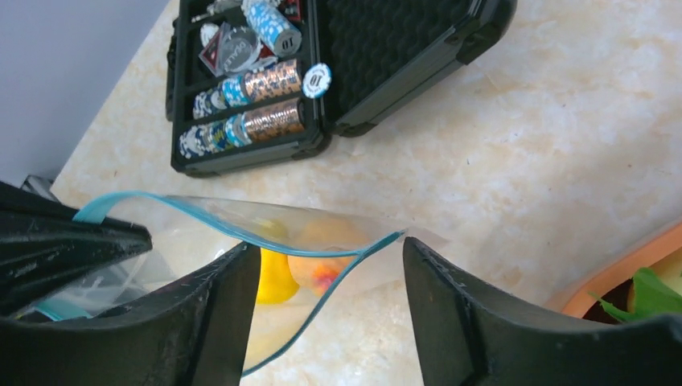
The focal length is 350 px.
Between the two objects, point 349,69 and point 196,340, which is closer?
point 196,340

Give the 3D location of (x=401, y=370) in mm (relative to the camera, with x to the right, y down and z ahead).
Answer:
(62, 178, 353)

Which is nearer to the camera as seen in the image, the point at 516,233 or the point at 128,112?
the point at 516,233

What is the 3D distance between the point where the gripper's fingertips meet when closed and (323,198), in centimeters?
27.6

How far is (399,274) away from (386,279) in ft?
0.05

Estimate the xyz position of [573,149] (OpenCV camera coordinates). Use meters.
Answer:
(0.233, -0.046, 0.346)

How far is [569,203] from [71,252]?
0.39 meters

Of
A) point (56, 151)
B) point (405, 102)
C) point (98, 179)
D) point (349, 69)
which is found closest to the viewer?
point (405, 102)

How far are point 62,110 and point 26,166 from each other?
117 mm

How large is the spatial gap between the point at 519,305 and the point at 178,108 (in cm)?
48.3

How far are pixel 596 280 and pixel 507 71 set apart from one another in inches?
11.06

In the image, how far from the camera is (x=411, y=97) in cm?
31.1

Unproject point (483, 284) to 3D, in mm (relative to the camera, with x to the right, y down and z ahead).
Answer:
(39, 24, 94)

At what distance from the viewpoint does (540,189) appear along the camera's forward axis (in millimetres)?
347

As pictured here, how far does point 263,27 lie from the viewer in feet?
1.36

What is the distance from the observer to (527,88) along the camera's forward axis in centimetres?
37.3

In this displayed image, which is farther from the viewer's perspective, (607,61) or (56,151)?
(56,151)

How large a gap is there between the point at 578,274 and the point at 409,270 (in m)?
0.27

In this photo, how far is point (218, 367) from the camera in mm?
95

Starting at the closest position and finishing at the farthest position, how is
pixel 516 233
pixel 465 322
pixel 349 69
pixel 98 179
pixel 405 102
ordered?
1. pixel 465 322
2. pixel 405 102
3. pixel 516 233
4. pixel 349 69
5. pixel 98 179

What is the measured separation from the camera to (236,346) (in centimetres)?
11.2

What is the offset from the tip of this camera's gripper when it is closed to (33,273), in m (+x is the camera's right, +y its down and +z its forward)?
(-0.145, 0.017, 0.017)

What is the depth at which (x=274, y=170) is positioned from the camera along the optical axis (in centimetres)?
45.4

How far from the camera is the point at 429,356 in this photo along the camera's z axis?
10.8 cm

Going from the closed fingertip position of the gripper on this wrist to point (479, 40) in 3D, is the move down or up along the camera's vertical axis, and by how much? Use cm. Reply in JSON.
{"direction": "up", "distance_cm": 12.9}

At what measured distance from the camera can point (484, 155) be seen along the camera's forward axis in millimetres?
373

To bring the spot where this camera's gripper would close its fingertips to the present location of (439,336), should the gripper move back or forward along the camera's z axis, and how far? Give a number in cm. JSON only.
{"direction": "back", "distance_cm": 5.1}
